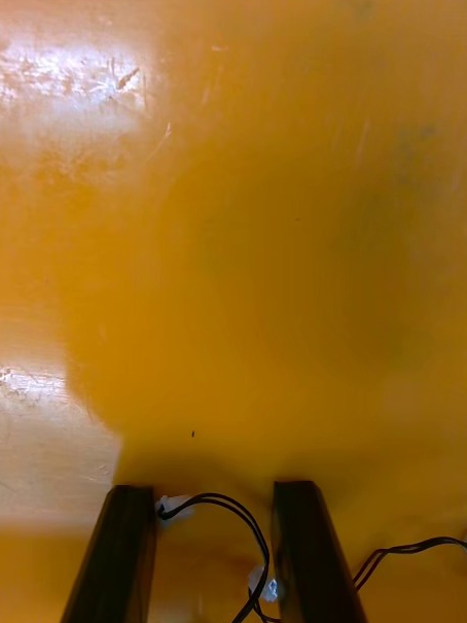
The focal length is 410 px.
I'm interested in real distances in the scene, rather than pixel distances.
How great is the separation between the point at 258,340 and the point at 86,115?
2.00 inches

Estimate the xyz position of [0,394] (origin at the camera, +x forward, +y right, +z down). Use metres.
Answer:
(0.085, -0.050, 0.018)

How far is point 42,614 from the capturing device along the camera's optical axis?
0.11 metres

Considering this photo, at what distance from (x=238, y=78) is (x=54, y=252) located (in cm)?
4.4

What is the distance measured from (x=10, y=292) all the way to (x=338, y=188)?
0.211ft

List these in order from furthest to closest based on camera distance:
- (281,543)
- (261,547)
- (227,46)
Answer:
1. (261,547)
2. (281,543)
3. (227,46)

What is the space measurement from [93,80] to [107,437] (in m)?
0.07

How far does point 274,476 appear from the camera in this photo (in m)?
0.10

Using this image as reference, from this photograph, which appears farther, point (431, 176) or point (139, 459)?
point (139, 459)

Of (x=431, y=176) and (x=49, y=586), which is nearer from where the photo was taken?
(x=431, y=176)

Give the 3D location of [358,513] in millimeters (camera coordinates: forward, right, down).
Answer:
(102, 31, 50)

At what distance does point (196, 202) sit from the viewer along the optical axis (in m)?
0.07

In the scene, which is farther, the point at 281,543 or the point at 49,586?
the point at 49,586

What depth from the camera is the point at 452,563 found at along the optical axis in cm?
10.9

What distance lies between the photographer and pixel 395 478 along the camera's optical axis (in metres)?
0.10

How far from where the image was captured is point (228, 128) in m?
0.07

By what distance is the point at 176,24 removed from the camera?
0.199 feet

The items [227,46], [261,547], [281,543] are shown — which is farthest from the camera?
[261,547]

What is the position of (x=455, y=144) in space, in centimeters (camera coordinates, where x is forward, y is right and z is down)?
(6.9, 3.8, -2.8)

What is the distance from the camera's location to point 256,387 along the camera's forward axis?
8.6cm

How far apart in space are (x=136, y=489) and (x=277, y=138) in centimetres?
8.2

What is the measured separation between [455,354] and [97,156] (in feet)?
0.26

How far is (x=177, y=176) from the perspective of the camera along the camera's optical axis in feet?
0.23
